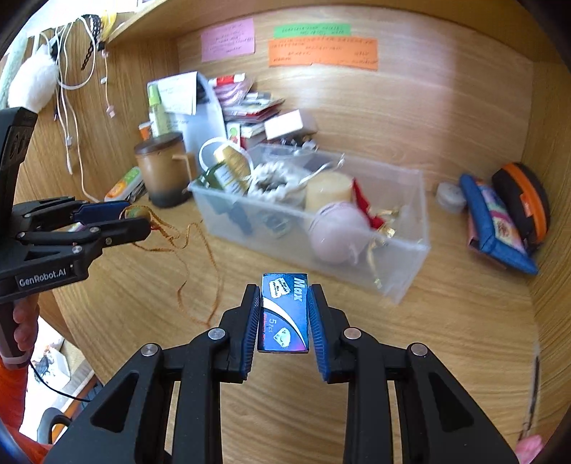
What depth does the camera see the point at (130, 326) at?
~17.4 cm
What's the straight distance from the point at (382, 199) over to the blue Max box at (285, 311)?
~25.3 cm
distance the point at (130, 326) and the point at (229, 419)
~13.9 cm
